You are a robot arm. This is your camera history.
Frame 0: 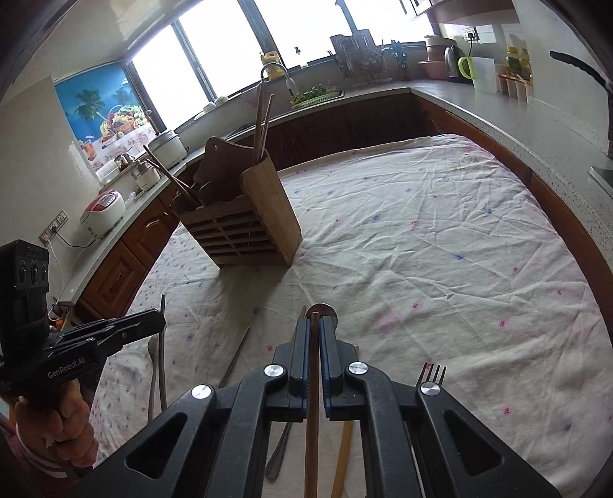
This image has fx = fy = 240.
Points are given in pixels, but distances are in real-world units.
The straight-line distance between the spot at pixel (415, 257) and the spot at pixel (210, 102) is 211.9 centimeters.
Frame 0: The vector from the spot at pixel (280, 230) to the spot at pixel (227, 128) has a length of 184.3 centimeters.
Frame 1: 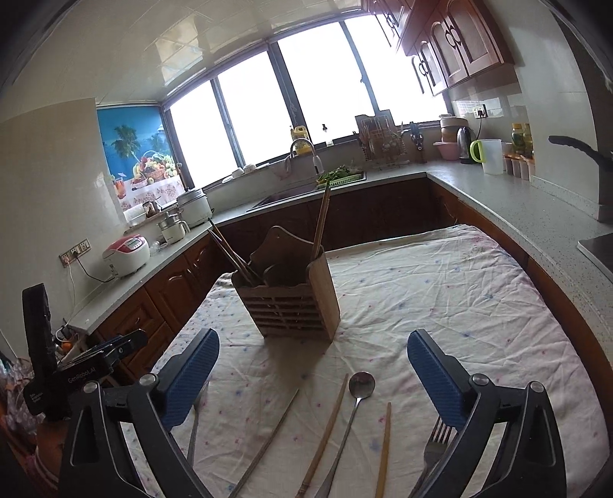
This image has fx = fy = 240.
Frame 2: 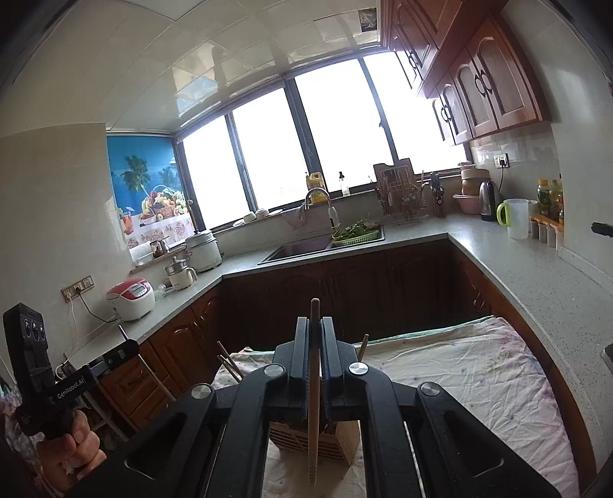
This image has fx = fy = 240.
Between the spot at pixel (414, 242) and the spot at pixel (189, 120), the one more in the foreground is the spot at pixel (414, 242).
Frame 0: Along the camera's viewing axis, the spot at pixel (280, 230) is 29.5 centimeters out.
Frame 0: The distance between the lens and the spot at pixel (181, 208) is 29.9 centimeters.
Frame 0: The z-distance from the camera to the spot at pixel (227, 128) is 164.3 centimeters.
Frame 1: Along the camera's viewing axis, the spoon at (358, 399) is 25.9 centimeters out.
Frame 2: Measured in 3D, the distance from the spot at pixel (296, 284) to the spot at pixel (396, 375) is 101.4 centimeters.
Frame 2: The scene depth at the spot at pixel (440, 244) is 110.0 centimeters.
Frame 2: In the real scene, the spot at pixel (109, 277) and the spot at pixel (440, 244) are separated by 204.6 centimeters, point to point.
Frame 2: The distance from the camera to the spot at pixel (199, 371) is 117.6 centimeters.
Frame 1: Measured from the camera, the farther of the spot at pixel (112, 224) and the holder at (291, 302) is the spot at pixel (112, 224).
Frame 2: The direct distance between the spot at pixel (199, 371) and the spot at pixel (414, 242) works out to 139.9 centimeters.
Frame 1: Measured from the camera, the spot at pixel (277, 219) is 144.6 centimeters away.
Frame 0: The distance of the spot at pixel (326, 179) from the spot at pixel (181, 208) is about 28.4 centimeters.
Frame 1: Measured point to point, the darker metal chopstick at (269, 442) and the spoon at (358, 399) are 12.8 centimeters apart.
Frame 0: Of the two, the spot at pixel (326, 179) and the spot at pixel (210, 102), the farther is the spot at pixel (210, 102).
